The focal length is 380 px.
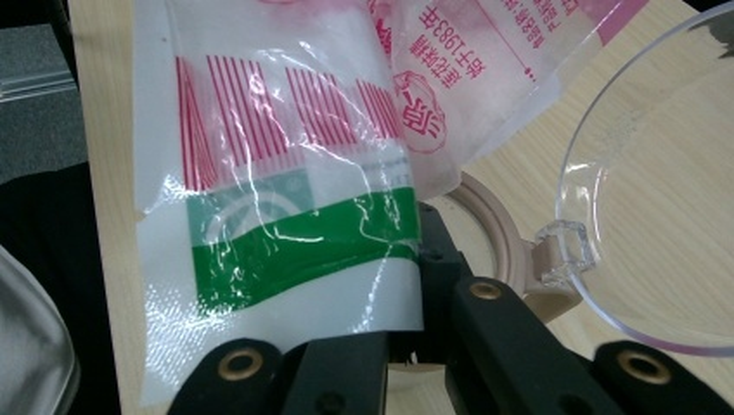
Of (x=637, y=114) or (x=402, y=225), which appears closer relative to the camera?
(x=402, y=225)

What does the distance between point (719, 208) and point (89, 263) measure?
471 mm

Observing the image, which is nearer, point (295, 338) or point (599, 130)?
point (295, 338)

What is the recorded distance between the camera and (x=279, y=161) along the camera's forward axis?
0.254 ft

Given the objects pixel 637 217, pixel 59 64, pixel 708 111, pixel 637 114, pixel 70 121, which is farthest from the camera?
pixel 59 64

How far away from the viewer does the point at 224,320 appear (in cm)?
7.1

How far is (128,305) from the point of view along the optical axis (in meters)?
0.204

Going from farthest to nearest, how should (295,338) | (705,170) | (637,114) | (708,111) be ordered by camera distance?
(708,111)
(705,170)
(637,114)
(295,338)

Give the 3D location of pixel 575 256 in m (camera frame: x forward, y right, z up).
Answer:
(0.122, 0.068, -0.016)

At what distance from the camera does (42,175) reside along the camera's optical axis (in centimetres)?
32.8

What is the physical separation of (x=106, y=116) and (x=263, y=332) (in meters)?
0.279

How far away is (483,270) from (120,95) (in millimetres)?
292

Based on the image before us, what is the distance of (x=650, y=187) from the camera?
0.273 m

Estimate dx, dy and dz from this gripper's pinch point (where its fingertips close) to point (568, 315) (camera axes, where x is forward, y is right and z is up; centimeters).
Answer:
(10.6, 10.9, -5.7)

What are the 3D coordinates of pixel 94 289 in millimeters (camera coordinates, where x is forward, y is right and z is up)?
(282, -205, -62)

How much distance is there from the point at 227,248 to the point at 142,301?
0.553 ft

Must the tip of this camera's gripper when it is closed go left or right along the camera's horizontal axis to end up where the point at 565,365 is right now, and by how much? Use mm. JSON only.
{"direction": "right", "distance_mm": 21}

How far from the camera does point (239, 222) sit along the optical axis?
75 millimetres

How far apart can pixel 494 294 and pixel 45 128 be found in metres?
1.320

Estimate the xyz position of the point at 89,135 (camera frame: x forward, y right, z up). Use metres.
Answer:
(0.261, -0.194, 0.050)

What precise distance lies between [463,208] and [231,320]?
0.103 meters

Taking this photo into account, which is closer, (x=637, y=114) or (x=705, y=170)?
(x=637, y=114)

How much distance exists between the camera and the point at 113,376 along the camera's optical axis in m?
0.259

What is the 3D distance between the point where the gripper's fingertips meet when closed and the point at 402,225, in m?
0.033

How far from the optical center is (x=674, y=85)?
106mm

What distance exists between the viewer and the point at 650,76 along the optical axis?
10.7 centimetres

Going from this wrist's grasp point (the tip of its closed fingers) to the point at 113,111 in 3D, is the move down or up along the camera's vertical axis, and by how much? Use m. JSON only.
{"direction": "up", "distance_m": 0.077}
